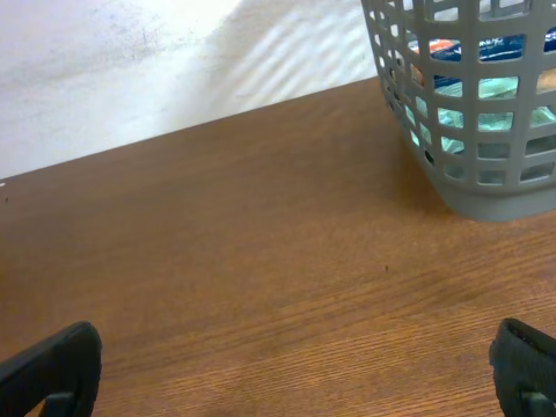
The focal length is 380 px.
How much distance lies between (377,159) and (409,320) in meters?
0.199

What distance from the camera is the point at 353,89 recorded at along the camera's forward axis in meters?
0.549

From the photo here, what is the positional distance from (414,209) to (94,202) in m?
0.394

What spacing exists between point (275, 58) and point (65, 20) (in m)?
0.279

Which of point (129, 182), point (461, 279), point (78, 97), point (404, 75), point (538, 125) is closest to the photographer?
point (538, 125)

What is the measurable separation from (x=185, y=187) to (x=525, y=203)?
0.353m

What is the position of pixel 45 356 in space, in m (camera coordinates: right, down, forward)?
(-0.045, 0.029, 0.077)

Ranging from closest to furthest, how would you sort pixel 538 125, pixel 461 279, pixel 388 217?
pixel 538 125 < pixel 461 279 < pixel 388 217

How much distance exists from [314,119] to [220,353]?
339 millimetres

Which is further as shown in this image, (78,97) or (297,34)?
(78,97)

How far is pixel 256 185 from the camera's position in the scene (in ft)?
1.371

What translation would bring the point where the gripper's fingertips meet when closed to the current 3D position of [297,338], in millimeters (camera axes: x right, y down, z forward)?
(6, 54, 159)

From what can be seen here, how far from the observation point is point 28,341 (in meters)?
0.330

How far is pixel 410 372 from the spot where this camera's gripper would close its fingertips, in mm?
151

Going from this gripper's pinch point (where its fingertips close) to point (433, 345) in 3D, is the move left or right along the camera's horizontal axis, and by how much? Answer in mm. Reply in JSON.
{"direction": "right", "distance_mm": 87}

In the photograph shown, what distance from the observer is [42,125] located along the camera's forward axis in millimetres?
605

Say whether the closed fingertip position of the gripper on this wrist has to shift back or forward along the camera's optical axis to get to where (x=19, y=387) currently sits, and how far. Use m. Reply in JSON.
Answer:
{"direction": "back", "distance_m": 0.025}

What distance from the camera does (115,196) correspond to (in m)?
0.493

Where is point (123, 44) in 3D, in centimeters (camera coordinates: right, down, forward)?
(-21.2, -22.6, 53.8)

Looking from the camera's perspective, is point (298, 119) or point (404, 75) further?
point (298, 119)

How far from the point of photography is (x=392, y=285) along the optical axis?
264 millimetres

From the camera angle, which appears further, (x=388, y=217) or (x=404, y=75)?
(x=388, y=217)

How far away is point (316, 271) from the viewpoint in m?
0.295

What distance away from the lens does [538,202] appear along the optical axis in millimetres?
265

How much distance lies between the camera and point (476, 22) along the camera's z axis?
18.0cm

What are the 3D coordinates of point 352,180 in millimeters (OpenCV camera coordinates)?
(76, -29, 374)

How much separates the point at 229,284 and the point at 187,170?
0.224 metres
